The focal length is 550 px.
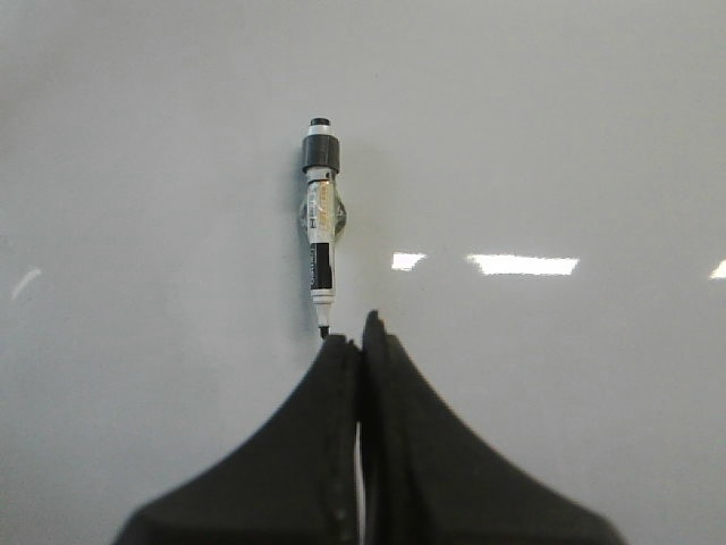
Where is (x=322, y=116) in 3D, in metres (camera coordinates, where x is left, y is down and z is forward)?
(0.028, -0.088, 0.373)

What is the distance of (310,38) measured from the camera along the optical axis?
0.377m

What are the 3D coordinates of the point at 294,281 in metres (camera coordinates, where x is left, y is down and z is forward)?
(0.045, 0.022, 0.360)

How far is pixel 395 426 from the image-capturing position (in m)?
0.084

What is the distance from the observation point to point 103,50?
0.373 metres

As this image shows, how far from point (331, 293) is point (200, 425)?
119 millimetres

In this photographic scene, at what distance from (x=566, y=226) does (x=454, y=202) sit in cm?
7.5

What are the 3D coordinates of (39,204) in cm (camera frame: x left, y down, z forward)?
(21.0, -2.7, 36.2)

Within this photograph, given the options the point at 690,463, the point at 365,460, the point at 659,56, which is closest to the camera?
the point at 365,460

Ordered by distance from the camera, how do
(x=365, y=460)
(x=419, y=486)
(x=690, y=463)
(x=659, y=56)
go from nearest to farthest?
(x=419, y=486), (x=365, y=460), (x=690, y=463), (x=659, y=56)

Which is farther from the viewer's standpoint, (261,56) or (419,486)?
(261,56)

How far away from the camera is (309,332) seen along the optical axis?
35.7 cm

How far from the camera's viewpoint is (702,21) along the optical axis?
0.383 meters

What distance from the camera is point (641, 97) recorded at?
0.377 m

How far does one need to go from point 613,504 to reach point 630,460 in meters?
0.029

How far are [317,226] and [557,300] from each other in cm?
16.3

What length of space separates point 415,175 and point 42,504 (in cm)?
31.2

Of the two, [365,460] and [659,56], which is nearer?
[365,460]

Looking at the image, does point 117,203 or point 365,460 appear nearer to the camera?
point 365,460

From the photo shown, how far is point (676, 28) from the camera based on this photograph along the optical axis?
1.254 feet

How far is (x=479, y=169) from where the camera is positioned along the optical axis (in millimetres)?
370

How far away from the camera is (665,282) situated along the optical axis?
14.32 inches

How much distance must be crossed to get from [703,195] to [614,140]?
69mm
